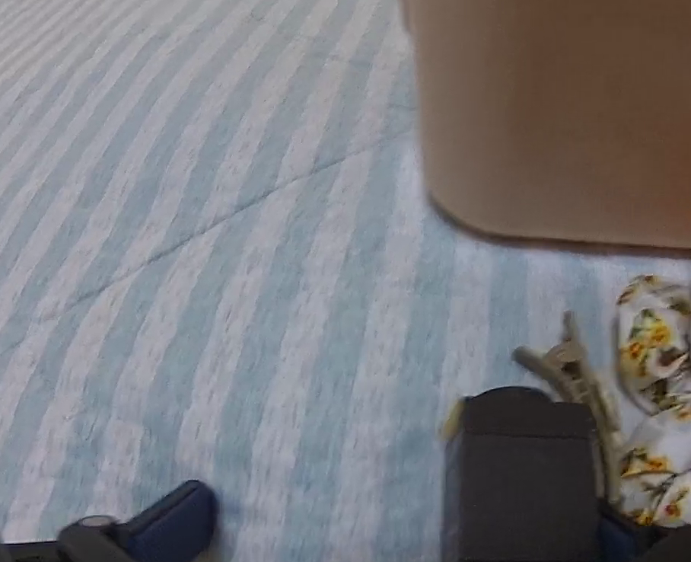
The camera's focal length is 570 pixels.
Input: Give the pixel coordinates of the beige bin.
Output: (675, 84)
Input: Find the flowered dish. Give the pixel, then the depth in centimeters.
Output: flowered dish not visible
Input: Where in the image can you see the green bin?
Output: not in view
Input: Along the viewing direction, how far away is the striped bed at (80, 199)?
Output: 22.5cm
